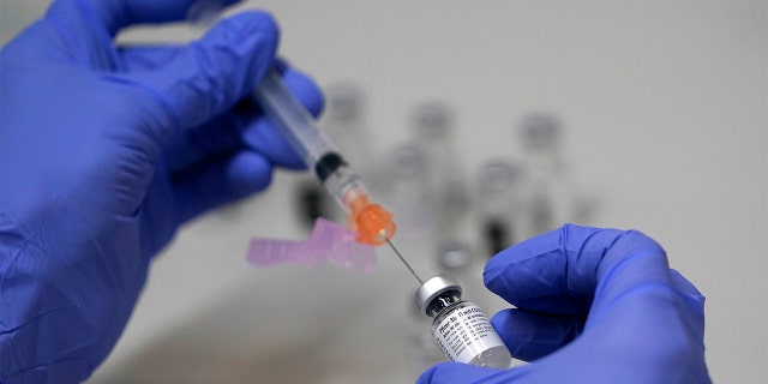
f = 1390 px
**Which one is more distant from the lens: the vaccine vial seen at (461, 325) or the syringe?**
syringe

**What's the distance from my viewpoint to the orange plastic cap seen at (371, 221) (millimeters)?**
428

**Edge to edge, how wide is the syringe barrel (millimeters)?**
11

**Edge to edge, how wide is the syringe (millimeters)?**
10

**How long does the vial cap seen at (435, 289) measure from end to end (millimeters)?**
12

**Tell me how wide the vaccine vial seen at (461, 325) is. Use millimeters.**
15

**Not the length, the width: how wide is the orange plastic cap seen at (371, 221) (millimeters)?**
13

